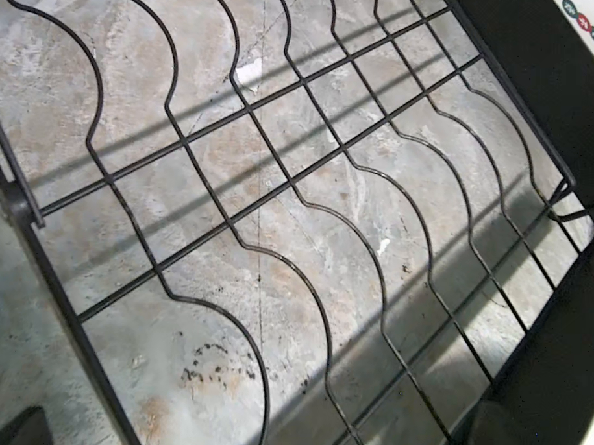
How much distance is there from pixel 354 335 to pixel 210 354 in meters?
0.067

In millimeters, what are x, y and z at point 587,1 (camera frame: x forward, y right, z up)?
(396, 260, 187)

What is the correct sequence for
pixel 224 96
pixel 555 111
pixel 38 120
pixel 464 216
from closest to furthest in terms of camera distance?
pixel 38 120 < pixel 224 96 < pixel 464 216 < pixel 555 111

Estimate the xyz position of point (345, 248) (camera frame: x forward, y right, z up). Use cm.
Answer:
(21.7, 2.2, -1.1)

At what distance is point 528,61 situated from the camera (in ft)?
0.901

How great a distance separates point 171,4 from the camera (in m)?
0.203

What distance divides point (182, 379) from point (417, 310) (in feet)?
0.386

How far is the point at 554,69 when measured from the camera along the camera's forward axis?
0.269m

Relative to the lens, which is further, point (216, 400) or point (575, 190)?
point (575, 190)

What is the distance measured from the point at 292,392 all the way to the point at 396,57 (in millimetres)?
184

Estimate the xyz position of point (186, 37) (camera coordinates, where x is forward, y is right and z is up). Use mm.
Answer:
(203, -55, 85)

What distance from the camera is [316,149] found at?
221 mm

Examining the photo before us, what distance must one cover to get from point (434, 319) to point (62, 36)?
0.217 m

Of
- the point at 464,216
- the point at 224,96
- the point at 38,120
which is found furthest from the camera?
the point at 464,216

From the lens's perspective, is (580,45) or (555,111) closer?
(580,45)

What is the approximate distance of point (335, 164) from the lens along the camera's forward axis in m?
0.224

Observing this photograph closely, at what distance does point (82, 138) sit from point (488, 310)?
8.60 inches

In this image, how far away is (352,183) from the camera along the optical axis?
0.743 ft

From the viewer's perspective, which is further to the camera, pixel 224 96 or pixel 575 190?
pixel 575 190

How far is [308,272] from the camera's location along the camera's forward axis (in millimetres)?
207

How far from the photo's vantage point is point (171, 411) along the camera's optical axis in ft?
0.565

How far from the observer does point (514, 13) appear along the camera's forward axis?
266 mm

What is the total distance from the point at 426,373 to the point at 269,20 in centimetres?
18.5
